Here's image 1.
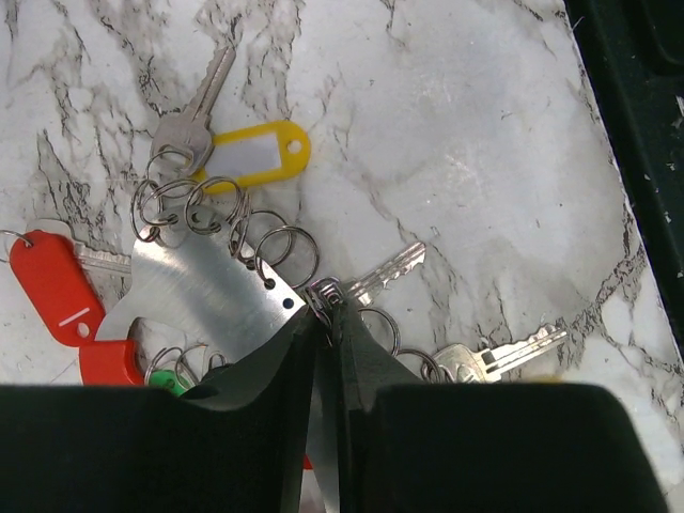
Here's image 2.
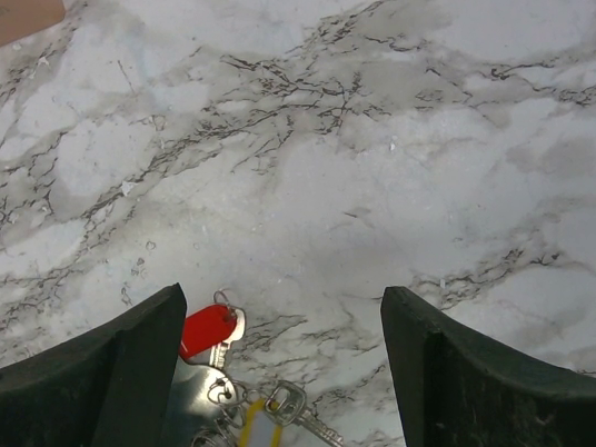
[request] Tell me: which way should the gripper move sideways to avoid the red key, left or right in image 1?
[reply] Right
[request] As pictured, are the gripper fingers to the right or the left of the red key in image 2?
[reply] Right
